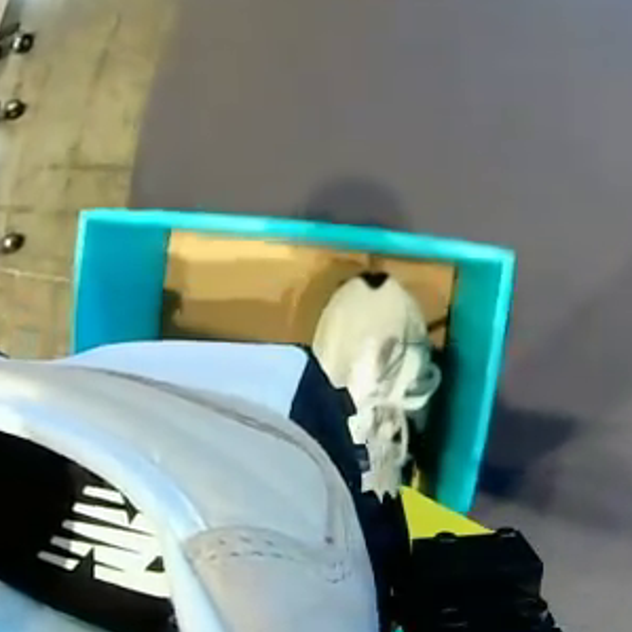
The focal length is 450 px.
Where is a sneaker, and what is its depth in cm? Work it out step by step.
Location: (373, 349)
Edge pixels: (349, 282), (409, 444)
Apparent size = sqrt((409 - 349)**2 + (444 - 282)**2) = 173 px
Actual size ~ 13.7 cm
Depth = focal length * actual size / apparent size = 450 * 13.7 / 173 = 35.6 cm
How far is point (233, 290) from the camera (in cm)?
40.8
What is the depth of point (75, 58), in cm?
109.8
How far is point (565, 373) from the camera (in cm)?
42.4
